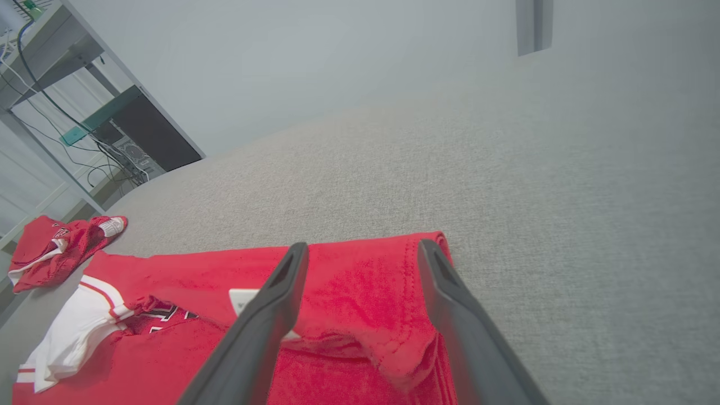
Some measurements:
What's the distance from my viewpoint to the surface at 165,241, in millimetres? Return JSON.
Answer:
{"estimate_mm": 341}
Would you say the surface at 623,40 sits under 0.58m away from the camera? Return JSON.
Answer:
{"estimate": true}
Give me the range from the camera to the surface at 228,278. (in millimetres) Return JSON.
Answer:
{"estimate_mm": 226}
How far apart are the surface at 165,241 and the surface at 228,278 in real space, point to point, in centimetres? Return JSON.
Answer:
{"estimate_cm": 17.8}
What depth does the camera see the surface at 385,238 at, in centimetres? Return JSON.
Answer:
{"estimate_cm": 18.1}
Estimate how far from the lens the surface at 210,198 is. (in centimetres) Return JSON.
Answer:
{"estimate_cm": 37.2}
